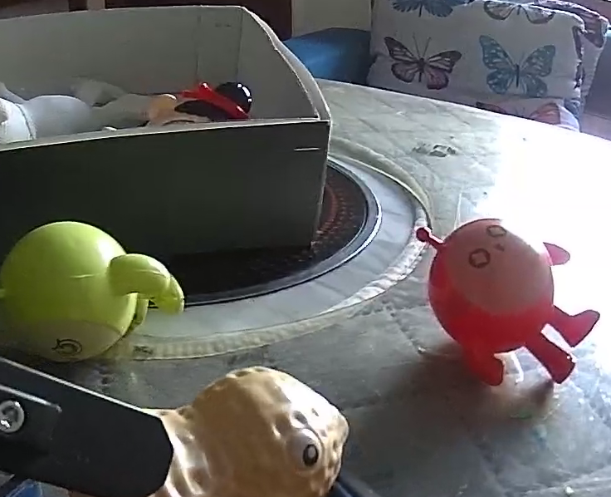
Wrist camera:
Camera distance of the point at [395, 286]? 27.9 centimetres or so.
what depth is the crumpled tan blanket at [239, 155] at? I don't see a crumpled tan blanket.
Estimate the distance from the camera to the point at [163, 247]. I'd estimate 28.7 centimetres.
Does the photo show a red round toy? Return a boolean. True
Locate the green round toy and estimate the distance from the camera (centimetres). [75, 294], 18.7 centimetres
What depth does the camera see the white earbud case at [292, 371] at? I can't tell, because I don't see any white earbud case.
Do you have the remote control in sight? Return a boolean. False
